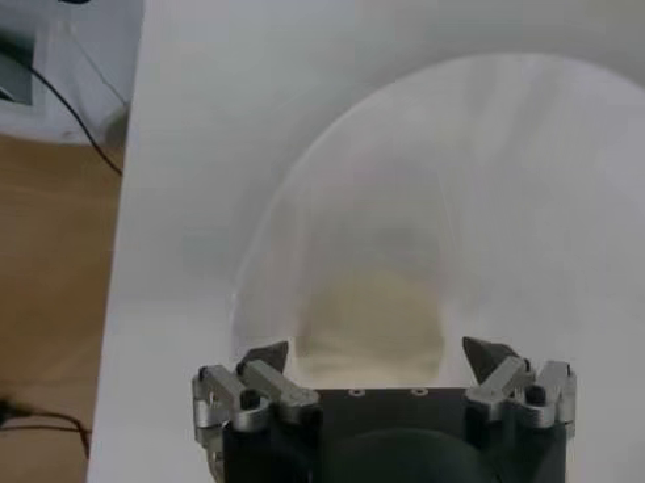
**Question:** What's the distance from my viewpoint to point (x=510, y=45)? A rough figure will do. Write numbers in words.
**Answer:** Two hundred thirty-eight millimetres

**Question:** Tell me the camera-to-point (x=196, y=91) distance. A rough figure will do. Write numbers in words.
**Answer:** Two hundred thirty-five millimetres

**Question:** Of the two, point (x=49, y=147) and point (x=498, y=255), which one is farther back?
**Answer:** Point (x=49, y=147)

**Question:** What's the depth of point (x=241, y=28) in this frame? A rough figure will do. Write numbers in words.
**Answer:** Two hundred thirty-three millimetres

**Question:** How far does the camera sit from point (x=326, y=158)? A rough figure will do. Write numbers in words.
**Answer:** Two hundred twenty-six millimetres

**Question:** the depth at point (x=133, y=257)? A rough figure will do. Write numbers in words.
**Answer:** Two hundred forty-two millimetres

